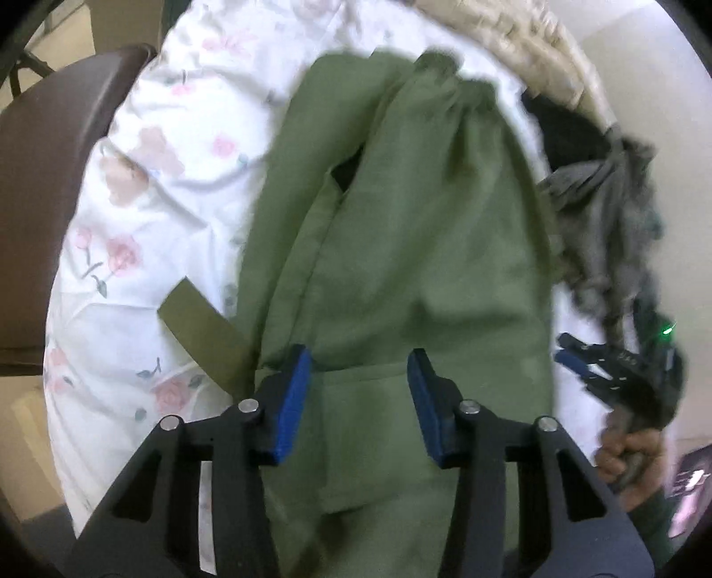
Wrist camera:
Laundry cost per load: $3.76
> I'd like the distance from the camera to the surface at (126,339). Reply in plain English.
The z-distance from the camera to the surface at (126,339) is 10.1 centimeters.
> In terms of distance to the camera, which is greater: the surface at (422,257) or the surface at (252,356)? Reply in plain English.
Of the surface at (422,257) and the surface at (252,356), the one sitting further away is the surface at (422,257).
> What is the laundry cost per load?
The laundry cost per load is $3.76.
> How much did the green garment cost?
Can't tell from the photo.
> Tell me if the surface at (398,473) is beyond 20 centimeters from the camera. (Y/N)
N.
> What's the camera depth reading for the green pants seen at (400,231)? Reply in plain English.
The green pants seen at (400,231) sits 15.7 centimeters from the camera.
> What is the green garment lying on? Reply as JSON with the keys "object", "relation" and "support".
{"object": "green garment", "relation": "on", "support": "white floral cloth"}
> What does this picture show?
A gripper with blue-tipped fingers is held over a green garment spread on a white floral cloth, with another hand-held gripper off to the right.
